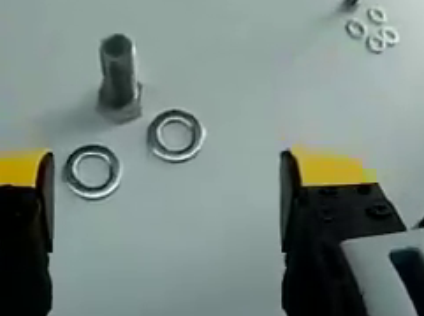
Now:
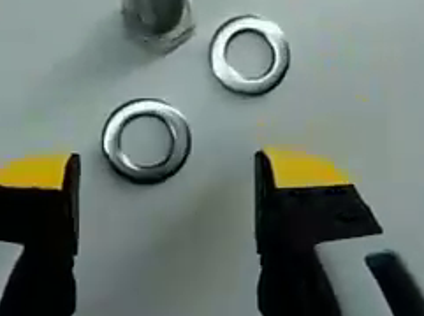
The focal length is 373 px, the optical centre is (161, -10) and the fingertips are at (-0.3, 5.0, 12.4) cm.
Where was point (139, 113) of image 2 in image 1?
[92, 154]
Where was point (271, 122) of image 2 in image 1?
[183, 181]
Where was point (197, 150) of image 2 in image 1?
[127, 186]
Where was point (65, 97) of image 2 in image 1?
[39, 138]
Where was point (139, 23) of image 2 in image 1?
[104, 99]
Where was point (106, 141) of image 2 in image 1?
[67, 167]
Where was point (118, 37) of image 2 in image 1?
[91, 106]
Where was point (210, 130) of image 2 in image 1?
[138, 177]
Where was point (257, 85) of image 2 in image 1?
[177, 156]
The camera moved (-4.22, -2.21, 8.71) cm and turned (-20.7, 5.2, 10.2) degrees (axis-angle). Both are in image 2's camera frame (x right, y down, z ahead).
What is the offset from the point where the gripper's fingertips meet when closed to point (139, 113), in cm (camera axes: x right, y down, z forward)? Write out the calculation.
Same point in image 1: (92, 154)
Lens distortion: too large to triangulate
Depth by eye: about 15.0 cm
Right of the camera: about -1.0 cm
Down from the camera: about 5.1 cm
Offset = (right, down, depth) - fingertips = (-1.0, 5.1, 15.0) - (-0.3, 5.0, 12.4) = (-0.7, 0.1, 2.6) cm
Is that point where the fingertips would close? no
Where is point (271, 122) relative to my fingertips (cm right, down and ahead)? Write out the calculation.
Same point in image 1: (183, 181)
Lens distortion: noticeable, but triangulation still works here
Corrected for the turn = (183, 181) rotated by (20.7, -5.2, -10.2) degrees = (167, 29)
Shift in x = 167 - 271 = -104 px
Pixels from centre = 167 - 161 = 6 px
Depth = (focal length * move right - pixels from centre * move ahead) / shift = (373 * (-4.22) - 6 * 8.71) / (-104) = (-1574.06 - 52.26) / (-104) = -1626.32 / (-104) = 15.6 cm
Right of the camera: about 5.0 cm
Down from the camera: about 6.0 cm
Offset = (right, down, depth) - fingertips = (5.0, 6.0, 15.6) - (-0.3, 5.0, 12.4) = (5.3, 1.0, 3.2) cm
Is that point where the fingertips would close? no
